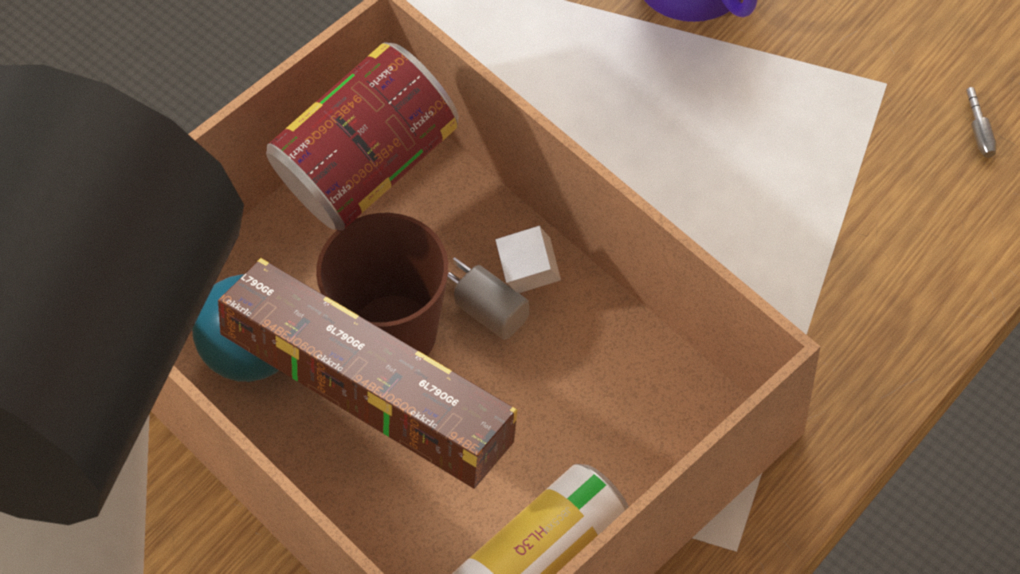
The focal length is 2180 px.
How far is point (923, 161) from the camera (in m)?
1.551
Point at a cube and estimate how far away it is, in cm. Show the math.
Pixel: (527, 259)
Opposite edges: (519, 232), (536, 287)
Size in pixels = √((536 − 519)² + (287 − 232)²) = 58 px
True size ≈ 3.9 cm
Distance = focal length × true size ÷ size in pixels = 2180 × 3.9 ÷ 58 = 146.6 cm
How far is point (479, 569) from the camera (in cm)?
134.7
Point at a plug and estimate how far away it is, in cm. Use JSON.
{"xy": [981, 127], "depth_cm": 154.9}
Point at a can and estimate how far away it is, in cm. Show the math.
Pixel: (363, 135)
Opposite edges: (295, 195), (431, 75)
Size in pixels = √((431 − 295)² + (195 − 75)²) = 181 px
True size ≈ 11.9 cm
Distance = focal length × true size ÷ size in pixels = 2180 × 11.9 ÷ 181 = 143.3 cm
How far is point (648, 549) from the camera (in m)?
1.355
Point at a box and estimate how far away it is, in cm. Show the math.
Pixel: (367, 372)
Opposite edges: (230, 287), (503, 454)
Size in pixels = √((503 − 230)² + (454 − 287)²) = 320 px
True size ≈ 20.5 cm
Distance = focal length × true size ÷ size in pixels = 2180 × 20.5 ÷ 320 = 139.7 cm
